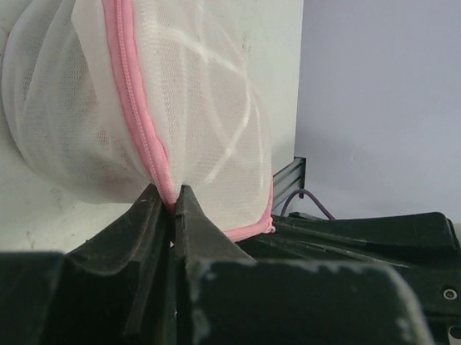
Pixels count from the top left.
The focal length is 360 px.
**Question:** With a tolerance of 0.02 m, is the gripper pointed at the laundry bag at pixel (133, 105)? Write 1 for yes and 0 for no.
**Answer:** 0

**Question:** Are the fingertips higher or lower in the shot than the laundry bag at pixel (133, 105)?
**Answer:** lower

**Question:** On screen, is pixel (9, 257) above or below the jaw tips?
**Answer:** below

